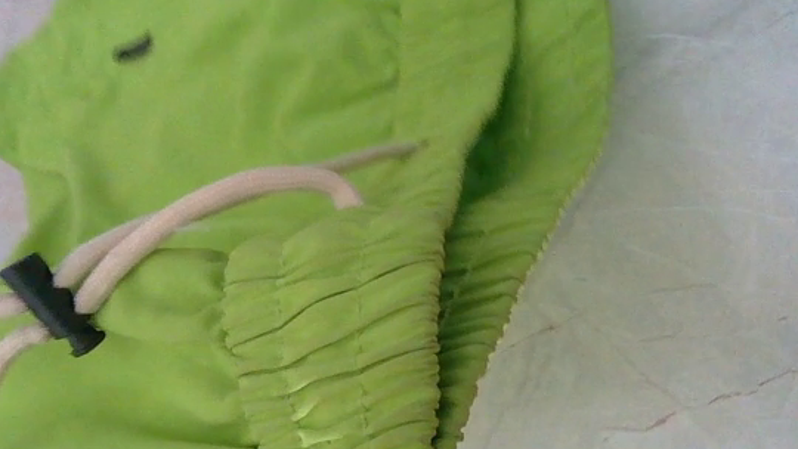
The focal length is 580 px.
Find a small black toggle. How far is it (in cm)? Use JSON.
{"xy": [48, 306], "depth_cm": 12.3}
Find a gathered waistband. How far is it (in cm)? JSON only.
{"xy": [343, 347], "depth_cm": 10.5}
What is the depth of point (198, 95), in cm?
35.1
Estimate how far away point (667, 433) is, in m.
0.215
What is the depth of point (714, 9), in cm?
19.2
